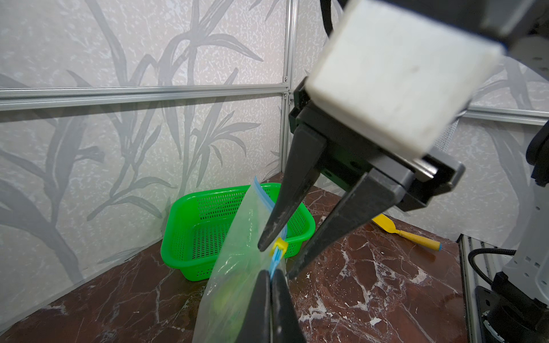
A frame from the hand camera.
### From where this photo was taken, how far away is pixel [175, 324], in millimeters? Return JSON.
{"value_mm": 386}

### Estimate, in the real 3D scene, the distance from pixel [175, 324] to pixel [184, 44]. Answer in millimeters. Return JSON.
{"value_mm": 625}

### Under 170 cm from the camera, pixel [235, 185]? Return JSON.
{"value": true}

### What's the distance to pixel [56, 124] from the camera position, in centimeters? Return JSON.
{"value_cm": 37.7}

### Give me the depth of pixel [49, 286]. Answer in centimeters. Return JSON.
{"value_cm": 42.9}

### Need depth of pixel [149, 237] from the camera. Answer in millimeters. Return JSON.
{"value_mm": 583}

